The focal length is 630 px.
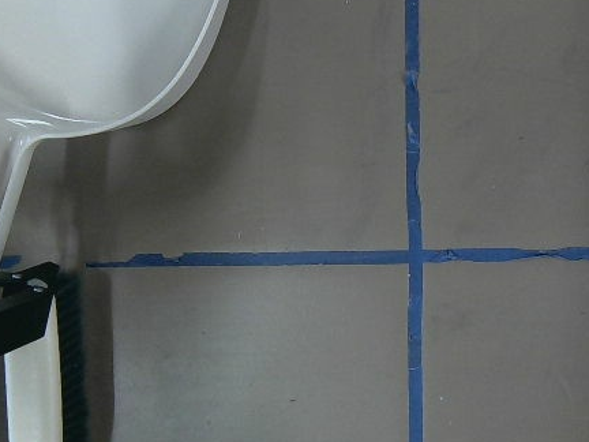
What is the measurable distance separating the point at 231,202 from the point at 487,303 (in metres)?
0.204

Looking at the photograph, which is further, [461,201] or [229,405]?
[229,405]

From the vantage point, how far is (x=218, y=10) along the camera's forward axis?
0.451 meters

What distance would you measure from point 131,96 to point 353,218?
18.8cm

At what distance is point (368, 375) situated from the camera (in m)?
0.473

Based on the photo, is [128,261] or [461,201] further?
[128,261]

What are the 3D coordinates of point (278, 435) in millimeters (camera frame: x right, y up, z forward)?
(-12, -165, 484)

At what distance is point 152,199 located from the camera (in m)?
0.485

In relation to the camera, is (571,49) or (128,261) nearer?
(571,49)

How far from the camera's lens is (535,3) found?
0.441 meters

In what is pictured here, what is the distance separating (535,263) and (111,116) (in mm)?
331

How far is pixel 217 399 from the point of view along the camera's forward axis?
48.8 cm

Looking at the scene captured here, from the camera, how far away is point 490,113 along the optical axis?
17.70 inches

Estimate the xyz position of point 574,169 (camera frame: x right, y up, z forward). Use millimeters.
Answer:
(201, 37, 445)

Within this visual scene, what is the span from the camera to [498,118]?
449 mm

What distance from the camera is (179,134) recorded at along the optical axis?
47.9cm

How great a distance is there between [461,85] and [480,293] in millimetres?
152

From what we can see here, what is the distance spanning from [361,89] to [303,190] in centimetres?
8.4

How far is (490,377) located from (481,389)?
0.037 feet

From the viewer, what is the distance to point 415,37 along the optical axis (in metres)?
0.452

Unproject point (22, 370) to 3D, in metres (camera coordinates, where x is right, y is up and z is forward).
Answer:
(-0.187, -0.103, 0.445)
